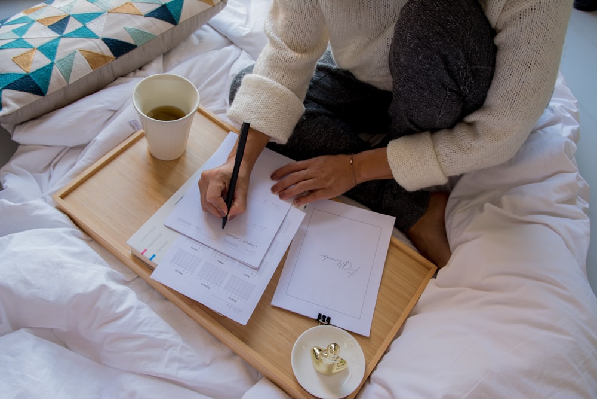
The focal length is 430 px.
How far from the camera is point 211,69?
3.46 feet

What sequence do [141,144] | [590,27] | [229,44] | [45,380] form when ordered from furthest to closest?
[590,27]
[229,44]
[141,144]
[45,380]

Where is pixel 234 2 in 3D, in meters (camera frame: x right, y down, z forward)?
(-0.18, -0.55, 1.19)

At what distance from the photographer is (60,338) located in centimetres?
70

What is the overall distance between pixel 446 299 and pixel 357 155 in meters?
0.31

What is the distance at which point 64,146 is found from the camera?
2.97 feet

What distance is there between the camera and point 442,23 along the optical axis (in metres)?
0.65

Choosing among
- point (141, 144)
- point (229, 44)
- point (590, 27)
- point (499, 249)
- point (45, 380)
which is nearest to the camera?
point (45, 380)

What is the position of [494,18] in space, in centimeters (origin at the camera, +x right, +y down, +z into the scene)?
(29, -27, 63)

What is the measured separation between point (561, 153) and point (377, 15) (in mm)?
449

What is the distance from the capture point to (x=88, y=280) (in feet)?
2.26

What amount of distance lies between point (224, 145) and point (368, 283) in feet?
1.32

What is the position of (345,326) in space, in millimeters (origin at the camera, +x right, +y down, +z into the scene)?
(80, 217, 727)

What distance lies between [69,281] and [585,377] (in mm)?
783

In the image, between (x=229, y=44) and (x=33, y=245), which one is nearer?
(x=33, y=245)

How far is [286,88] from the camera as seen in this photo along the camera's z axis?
2.62 ft

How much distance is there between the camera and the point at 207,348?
0.72 metres

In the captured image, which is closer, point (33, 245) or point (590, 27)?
point (33, 245)

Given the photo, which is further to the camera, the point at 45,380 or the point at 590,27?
the point at 590,27

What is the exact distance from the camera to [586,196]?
2.84 ft

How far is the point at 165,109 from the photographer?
2.67 ft

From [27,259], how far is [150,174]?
10.3 inches

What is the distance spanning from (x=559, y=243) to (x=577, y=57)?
0.91 m
